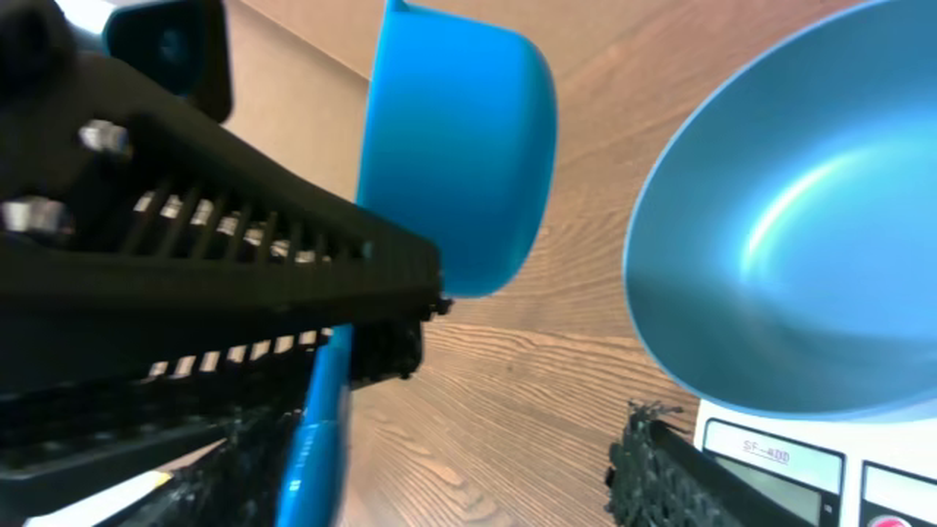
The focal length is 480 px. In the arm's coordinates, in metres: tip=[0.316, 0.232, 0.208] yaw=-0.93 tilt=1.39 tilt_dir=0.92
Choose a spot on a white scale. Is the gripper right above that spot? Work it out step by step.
White scale: at (846, 470)
Where the gripper would land: (463, 435)
Error right in the image ≈ -0.004 m
Error up in the image ≈ 0.040 m (as if seen from straight overhead; perspective puts the point's pixel below the landing spot)
Image right, in the arm's axes = (cos(yaw), sin(yaw)) = (cos(-0.93), sin(-0.93)) = (0.598, -0.802)
Image up, in the arm's axes = (-sin(yaw), cos(yaw)) = (0.802, 0.598)
Move = error right * image right + error up * image up = -0.004 * (0.598, -0.802) + 0.040 * (0.802, 0.598) = (0.030, 0.027) m
Target = tip + move = (0.316, 0.232) + (0.030, 0.027) = (0.346, 0.259) m
Length of the move = sqrt(0.030^2 + 0.027^2) = 0.040 m
Lined up (within 0.02 m)? 0.040 >= 0.02, so no
